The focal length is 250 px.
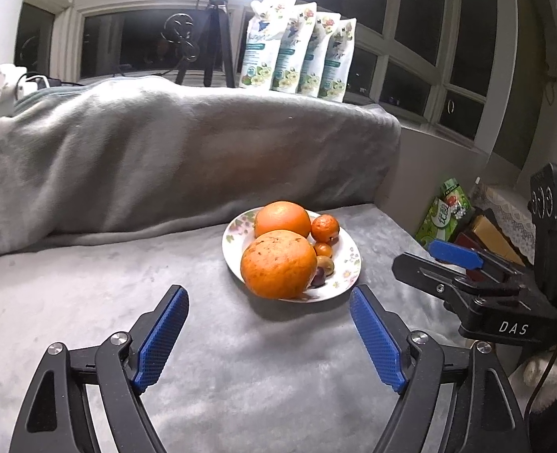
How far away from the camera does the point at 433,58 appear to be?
1.224 meters

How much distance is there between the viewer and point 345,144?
1.296ft

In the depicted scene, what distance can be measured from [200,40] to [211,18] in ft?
0.141

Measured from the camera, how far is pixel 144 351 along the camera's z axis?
0.068 metres

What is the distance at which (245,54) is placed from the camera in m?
0.430

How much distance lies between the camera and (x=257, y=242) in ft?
0.752

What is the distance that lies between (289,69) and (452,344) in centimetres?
56.7

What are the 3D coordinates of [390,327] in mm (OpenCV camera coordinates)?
(44, 40, 84)

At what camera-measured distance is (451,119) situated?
1436 mm

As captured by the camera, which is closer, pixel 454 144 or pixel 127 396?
pixel 127 396

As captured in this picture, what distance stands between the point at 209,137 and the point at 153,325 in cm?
25.6

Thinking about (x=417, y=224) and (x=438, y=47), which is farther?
(x=438, y=47)

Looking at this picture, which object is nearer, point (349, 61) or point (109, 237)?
point (109, 237)

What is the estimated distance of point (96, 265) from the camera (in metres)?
0.248

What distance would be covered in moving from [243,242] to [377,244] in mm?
221

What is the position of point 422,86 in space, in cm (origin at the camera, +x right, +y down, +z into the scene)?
(108.0, -102.6, 137.8)

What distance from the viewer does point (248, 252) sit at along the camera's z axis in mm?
225
